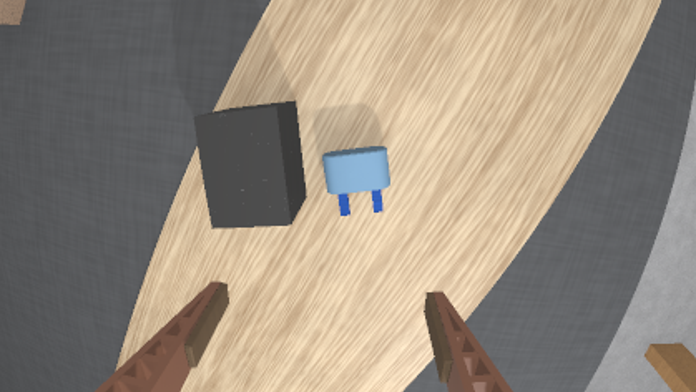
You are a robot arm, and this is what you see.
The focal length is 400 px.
Question: Please estimate how far the charger at pixel column 357, row 175 lies from point column 583, row 65. (in centimetres)
Answer: ~18 cm.

Question: Could you estimate how far the charger at pixel column 357, row 175 is from the camera in centimetres?
Answer: ~25 cm.

Question: How much distance lies between point column 147, row 205 and the block at pixel column 251, row 165, point to point in centimetres?
Answer: ~13 cm.

Question: What distance separates the block at pixel column 251, row 165 from the camera in centimetres?
Answer: ~21 cm.

Question: How much distance lies between point column 575, row 127 and point column 2, row 254, point to point in centimetres?
Answer: ~55 cm.

Question: Roughly how far is point column 597, row 263 from point column 98, row 321 in the actual scene in centimetres?
Answer: ~45 cm.

